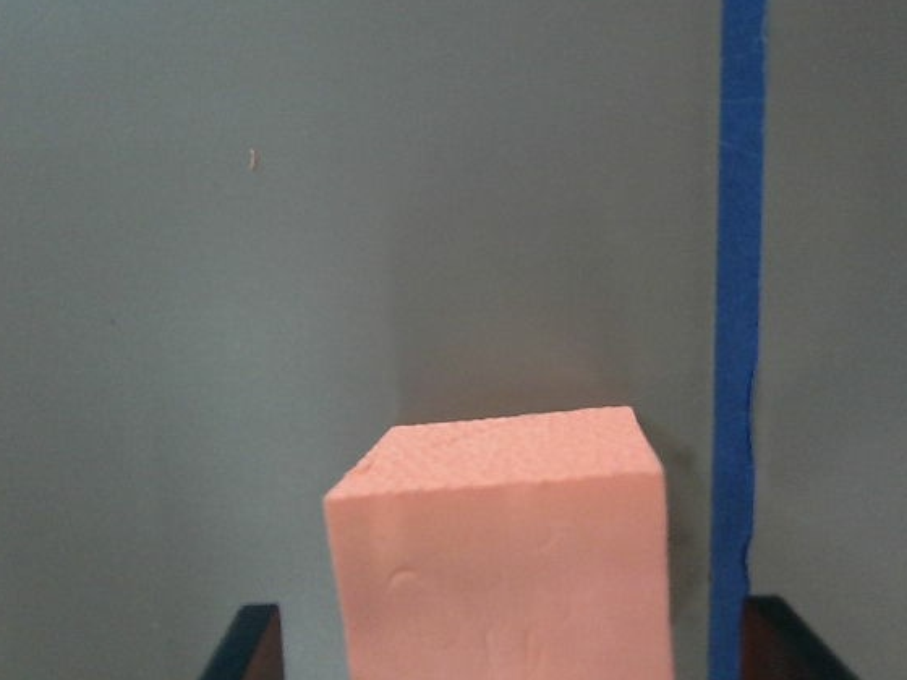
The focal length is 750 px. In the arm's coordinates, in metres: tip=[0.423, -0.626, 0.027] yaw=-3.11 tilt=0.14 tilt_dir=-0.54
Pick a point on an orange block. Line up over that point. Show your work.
Orange block: at (499, 543)
Going straight down, the gripper lands at: (506, 618)
Gap right in the image ≈ 0.002 m
Gap up in the image ≈ 0.027 m
Image right, in the arm's axes = (cos(yaw), sin(yaw)) = (cos(-3.11), sin(-3.11)) = (-1.000, -0.032)
Image up, in the arm's axes = (-sin(yaw), cos(yaw)) = (0.032, -1.000)
Move = gap right · image right + gap up · image up = 0.002 · (-1.000, -0.032) + 0.027 · (0.032, -1.000) = (-0.001, -0.027) m
Target = tip + move = (0.423, -0.626) + (-0.001, -0.027) = (0.422, -0.653) m
Distance to move = √((-0.001)² + (-0.027)²) = 0.027 m
Lined up already (within 0.02 m)? 0.027 ≥ 0.02, so no
